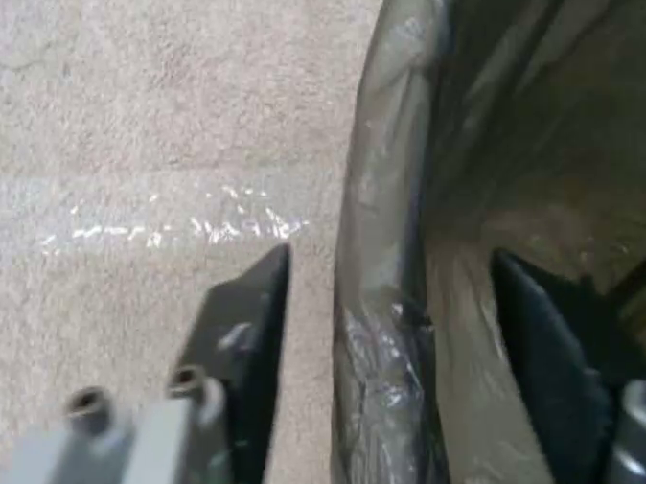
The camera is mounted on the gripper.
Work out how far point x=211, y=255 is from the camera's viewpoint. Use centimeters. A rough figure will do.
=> Approximately 30 centimetres.
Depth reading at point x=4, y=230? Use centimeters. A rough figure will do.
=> Approximately 29 centimetres.
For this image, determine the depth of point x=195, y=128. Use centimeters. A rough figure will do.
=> Approximately 32 centimetres.
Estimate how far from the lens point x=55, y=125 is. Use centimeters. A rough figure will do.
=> Approximately 31 centimetres.
